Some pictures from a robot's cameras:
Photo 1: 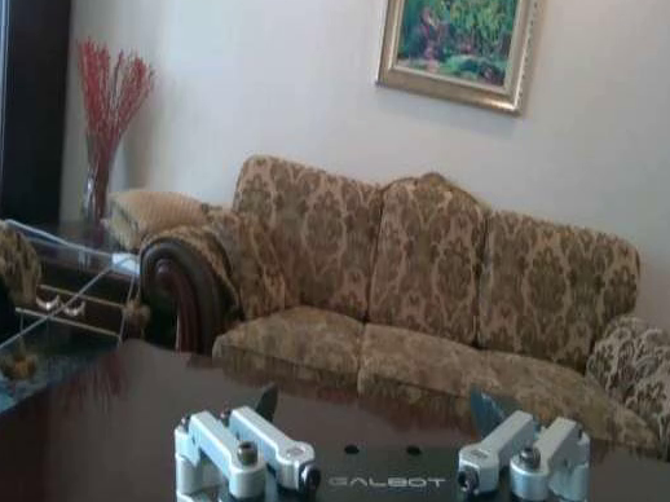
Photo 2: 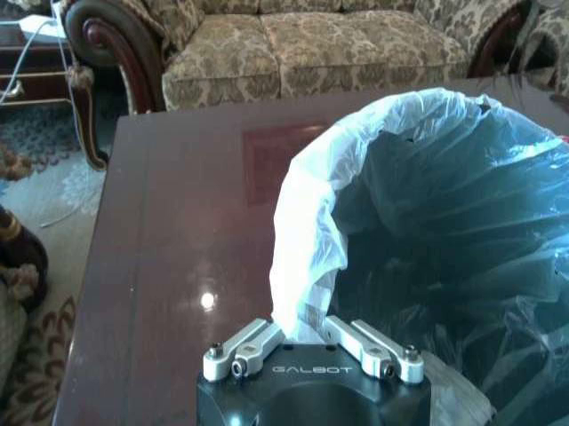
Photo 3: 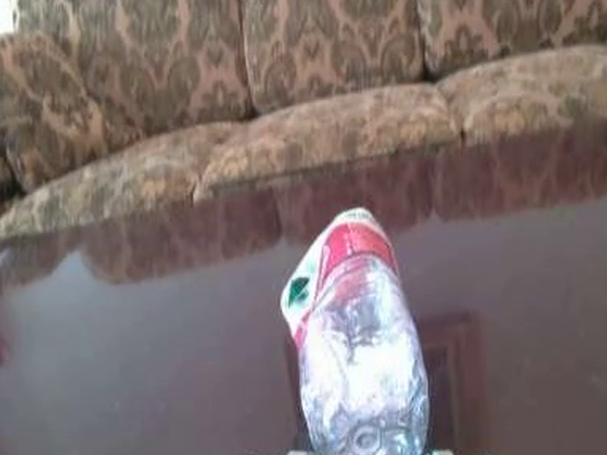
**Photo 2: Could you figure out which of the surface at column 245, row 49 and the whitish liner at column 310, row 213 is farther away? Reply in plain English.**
Looks like the surface at column 245, row 49.

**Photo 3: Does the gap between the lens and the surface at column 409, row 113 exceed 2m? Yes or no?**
No.

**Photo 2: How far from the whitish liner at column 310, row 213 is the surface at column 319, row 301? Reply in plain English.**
Approximately 0.04m.

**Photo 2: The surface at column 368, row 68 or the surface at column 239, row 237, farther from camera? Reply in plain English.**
I think the surface at column 368, row 68.

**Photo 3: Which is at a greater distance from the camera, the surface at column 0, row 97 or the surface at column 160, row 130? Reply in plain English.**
Looks like the surface at column 160, row 130.

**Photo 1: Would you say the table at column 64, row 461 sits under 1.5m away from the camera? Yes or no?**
Yes.

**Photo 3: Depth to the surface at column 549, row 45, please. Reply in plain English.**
The depth is 1.40m.

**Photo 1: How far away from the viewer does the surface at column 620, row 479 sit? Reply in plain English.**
0.90m or so.

